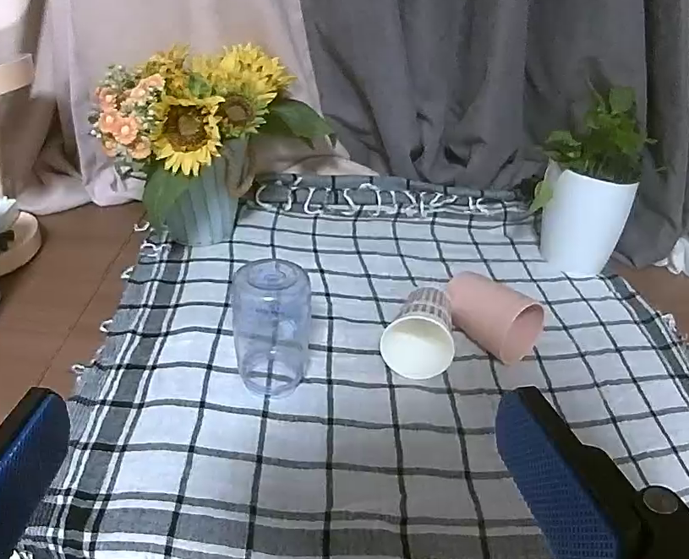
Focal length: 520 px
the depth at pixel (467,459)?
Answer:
0.433 meters
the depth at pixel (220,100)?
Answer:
0.527 meters
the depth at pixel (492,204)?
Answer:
0.845 meters
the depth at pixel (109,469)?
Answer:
0.385 meters
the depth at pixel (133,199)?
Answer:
0.837 meters
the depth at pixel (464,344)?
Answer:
0.569 meters
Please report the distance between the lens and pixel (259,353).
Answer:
0.463 meters
